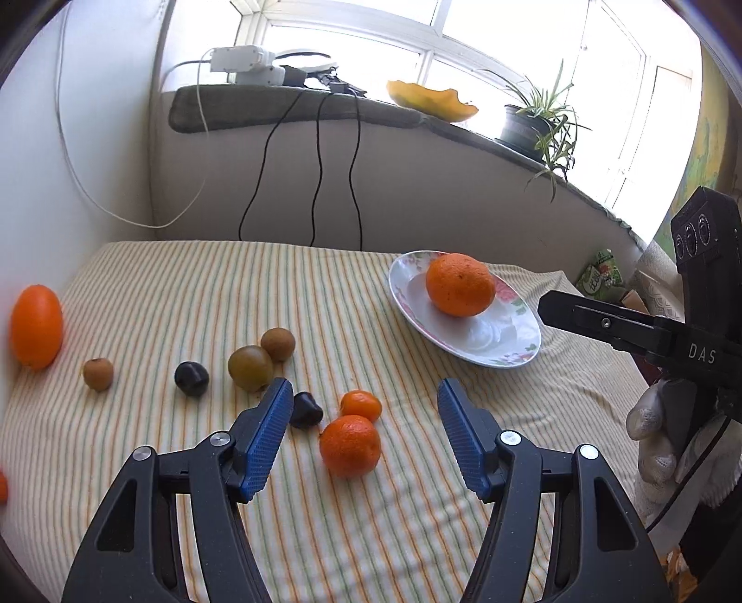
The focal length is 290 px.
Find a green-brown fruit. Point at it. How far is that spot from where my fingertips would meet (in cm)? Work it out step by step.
Where the fingertips would meet: at (365, 382), depth ≈ 13.1 cm
Green-brown fruit: at (277, 342), depth ≈ 20.0 cm
Ahead = object depth - fingertip depth = 20.0 - 13.1 = 6.9 cm
Right of the fingertips ≈ -6.4 cm
Down from the fingertips ≈ -1.0 cm
Total distance = √(ahead² + right² + down²) = √(6.9² + (-6.4)² + (-1.0)²) = 9.5 cm
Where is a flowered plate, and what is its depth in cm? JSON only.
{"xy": [501, 337], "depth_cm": 27.9}
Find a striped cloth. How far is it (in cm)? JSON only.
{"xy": [400, 532], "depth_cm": 13.0}
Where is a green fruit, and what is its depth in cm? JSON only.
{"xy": [251, 365], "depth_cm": 17.5}
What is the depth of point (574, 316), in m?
0.113
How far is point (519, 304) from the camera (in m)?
0.306
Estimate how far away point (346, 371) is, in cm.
21.9
